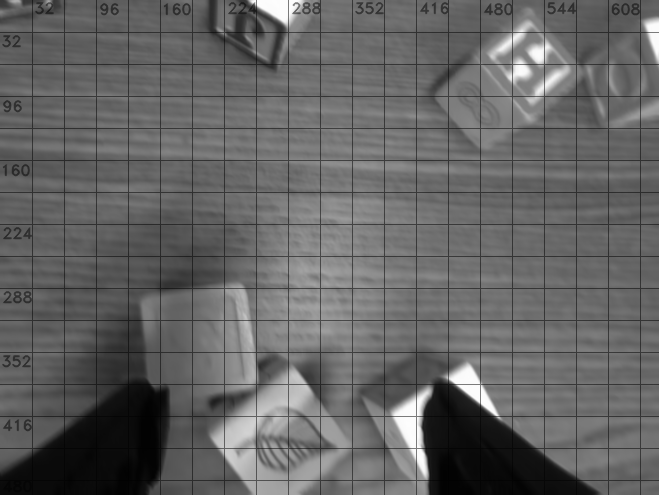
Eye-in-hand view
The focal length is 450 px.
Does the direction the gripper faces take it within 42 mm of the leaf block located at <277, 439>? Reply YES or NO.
YES
